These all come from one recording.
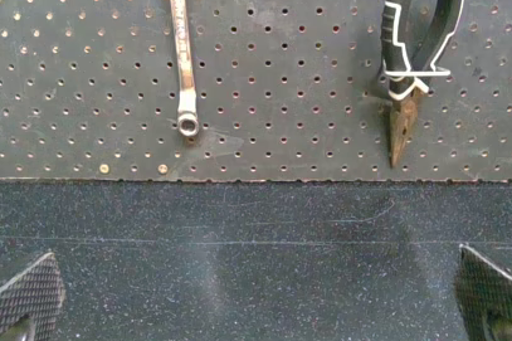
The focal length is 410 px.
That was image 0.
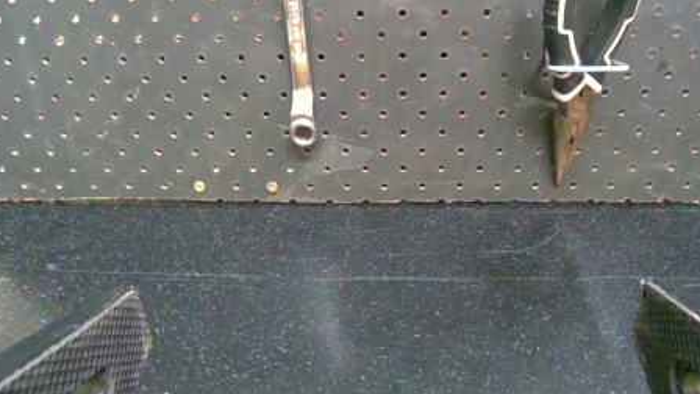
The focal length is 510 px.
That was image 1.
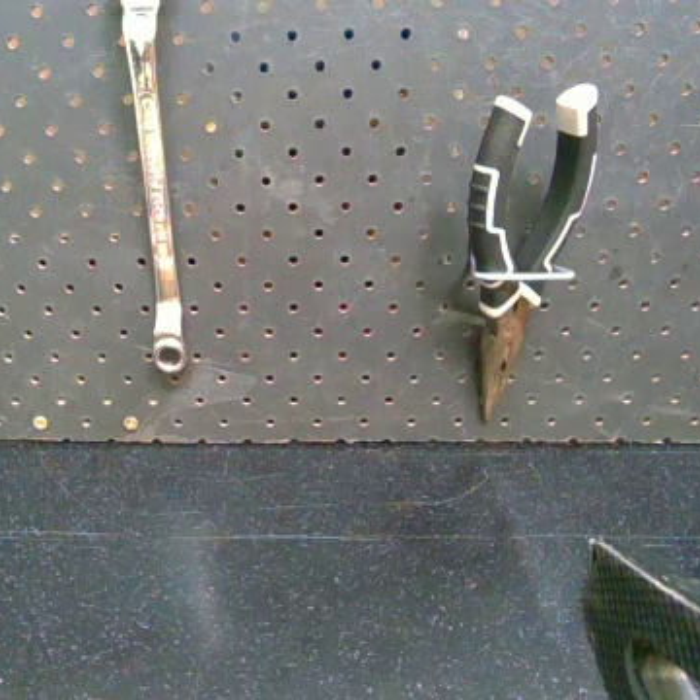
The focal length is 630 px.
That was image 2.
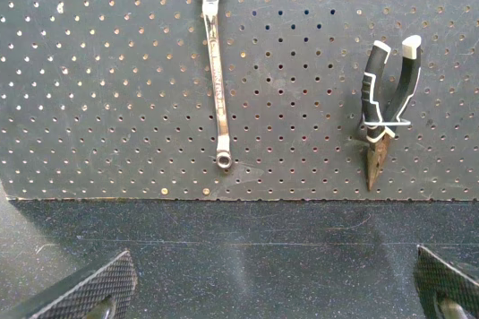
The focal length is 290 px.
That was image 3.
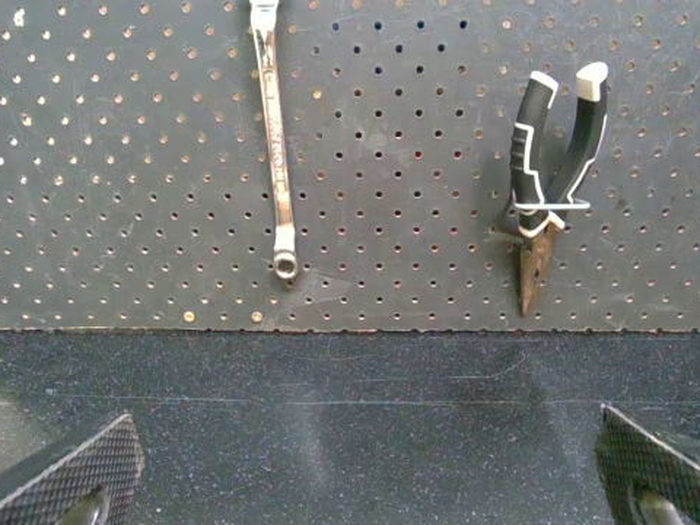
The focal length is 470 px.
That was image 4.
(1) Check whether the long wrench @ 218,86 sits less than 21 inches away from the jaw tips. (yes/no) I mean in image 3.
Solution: Yes
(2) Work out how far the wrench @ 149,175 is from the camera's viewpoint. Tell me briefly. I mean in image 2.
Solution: Estimated at 12.0 inches.
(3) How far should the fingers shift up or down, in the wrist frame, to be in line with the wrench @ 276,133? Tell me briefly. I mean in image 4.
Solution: 0.5 inches up.
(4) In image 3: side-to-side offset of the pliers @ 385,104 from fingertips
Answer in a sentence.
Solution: It comes to 4.4 inches to the right.
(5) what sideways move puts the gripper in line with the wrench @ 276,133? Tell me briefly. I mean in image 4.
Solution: Roughly 2.6 inches to the left.
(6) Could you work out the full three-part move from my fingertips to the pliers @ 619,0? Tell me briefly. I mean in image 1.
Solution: 4.7 inches to the right, 0.5 inches up and 8.8 inches forward.
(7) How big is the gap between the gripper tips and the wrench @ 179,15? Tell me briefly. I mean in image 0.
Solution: Close to 9.7 inches.
